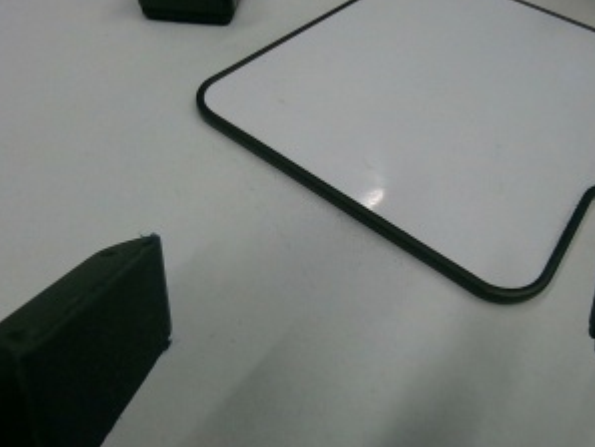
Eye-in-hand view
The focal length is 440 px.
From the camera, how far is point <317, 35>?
Roughly 230mm from the viewpoint.

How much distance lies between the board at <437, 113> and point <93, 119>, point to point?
About 149mm, straight-line.

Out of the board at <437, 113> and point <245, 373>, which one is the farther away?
The board at <437, 113>, by depth.

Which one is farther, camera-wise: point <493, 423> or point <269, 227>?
Looks like point <269, 227>.

